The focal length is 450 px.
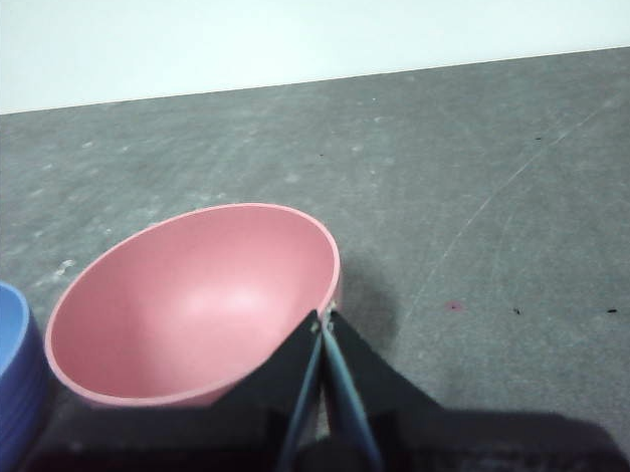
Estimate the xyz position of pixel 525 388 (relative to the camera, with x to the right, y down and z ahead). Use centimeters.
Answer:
(10.8, 7.8, 23.3)

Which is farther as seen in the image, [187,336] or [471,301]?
[471,301]

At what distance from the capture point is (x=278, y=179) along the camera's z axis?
0.47 meters

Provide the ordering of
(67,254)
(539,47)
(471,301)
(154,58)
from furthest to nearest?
(154,58), (539,47), (67,254), (471,301)

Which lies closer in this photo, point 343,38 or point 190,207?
point 190,207

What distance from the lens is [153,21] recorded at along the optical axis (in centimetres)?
73.5

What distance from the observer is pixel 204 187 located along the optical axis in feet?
1.59

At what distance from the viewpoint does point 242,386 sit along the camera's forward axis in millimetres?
87

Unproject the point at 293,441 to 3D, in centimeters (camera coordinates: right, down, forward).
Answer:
(-0.4, 3.6, 8.1)

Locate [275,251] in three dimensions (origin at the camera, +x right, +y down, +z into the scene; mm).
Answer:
(-23, 9, 261)

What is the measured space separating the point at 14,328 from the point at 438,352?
0.25 metres

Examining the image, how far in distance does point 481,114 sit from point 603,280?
29.4 cm

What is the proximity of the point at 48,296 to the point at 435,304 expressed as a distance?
0.985ft

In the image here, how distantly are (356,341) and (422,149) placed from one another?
401 mm

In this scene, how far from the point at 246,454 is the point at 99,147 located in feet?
2.19

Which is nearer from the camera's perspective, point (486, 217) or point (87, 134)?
point (486, 217)

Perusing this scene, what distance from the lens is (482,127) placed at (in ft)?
1.62

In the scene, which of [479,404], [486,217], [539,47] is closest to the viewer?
[479,404]

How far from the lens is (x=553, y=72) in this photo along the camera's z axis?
23.43 inches

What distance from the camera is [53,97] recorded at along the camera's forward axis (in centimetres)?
84.2

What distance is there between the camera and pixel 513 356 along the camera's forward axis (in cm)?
24.9

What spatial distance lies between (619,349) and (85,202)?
49.6cm

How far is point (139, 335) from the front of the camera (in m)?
0.24
